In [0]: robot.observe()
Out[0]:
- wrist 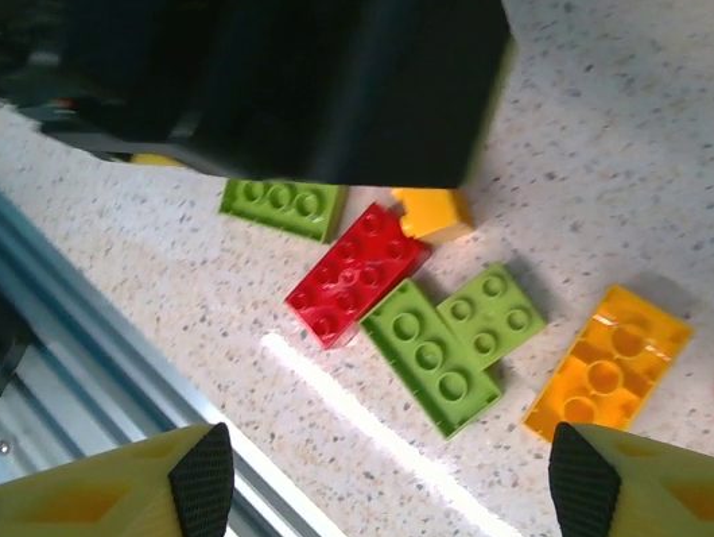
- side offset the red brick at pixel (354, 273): left by 1.4 cm
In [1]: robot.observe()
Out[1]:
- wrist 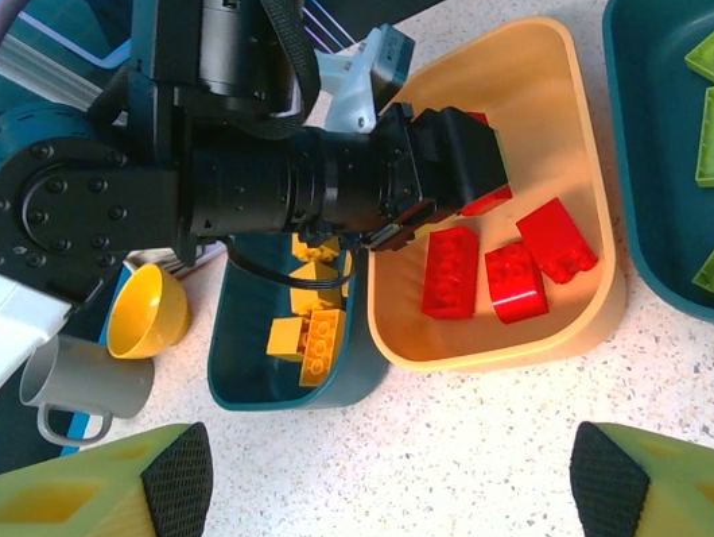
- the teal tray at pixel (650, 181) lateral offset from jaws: right by 15.3 cm
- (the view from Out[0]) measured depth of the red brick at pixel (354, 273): 23.3 cm
